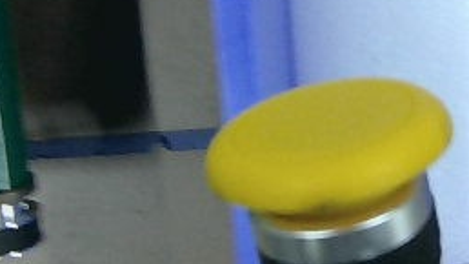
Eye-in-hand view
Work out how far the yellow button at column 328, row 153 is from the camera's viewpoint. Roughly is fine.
0.13 m
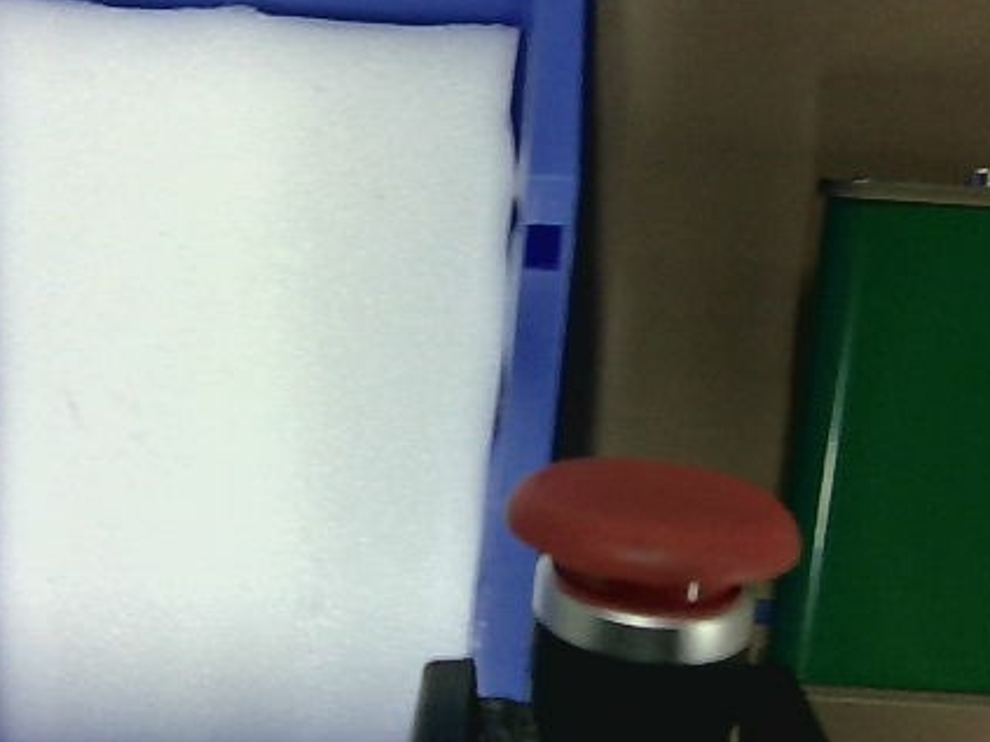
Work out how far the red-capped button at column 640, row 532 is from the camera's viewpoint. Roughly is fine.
0.13 m
